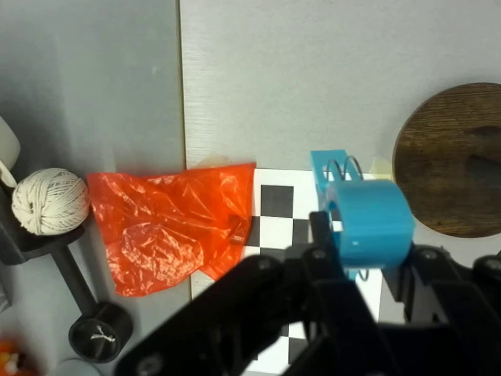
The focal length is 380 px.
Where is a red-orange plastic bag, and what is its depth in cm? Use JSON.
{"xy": [162, 225], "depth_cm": 46.5}
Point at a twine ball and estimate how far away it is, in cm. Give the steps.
Location: (51, 200)
Endpoints: (47, 169), (51, 235)
Span in the image = √((51 - 47)² + (235 - 169)²) = 66 px
True span ≈ 7.6 cm
Depth = focal length · true span / span in the image = 380 · 7.6 / 66 = 43.8 cm
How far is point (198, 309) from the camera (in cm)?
10.0
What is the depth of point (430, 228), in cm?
44.4
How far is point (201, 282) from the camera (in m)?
0.499
